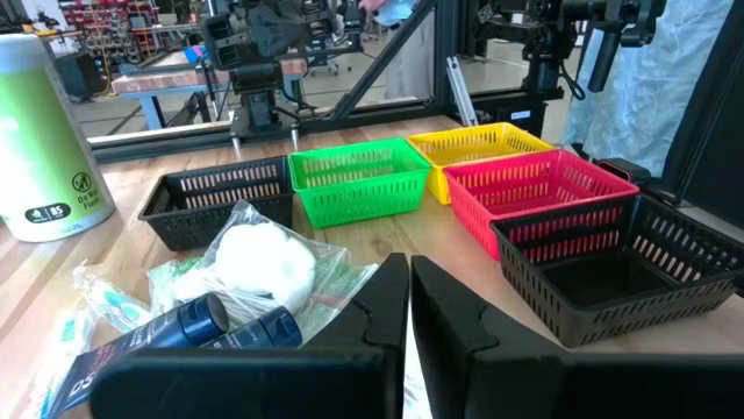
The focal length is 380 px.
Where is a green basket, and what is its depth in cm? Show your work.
Pixel: (360, 180)
Edges: (297, 192), (428, 172)
Apparent span = sqrt((428 - 297)^2 + (192 - 172)^2) = 133 px
Real span ≈ 14.4 cm
Depth = focal length * real span / apparent span = 380 * 14.4 / 133 = 41.1 cm
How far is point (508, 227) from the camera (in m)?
0.326
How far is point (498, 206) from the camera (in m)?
0.448
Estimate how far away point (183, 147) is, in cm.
68.9
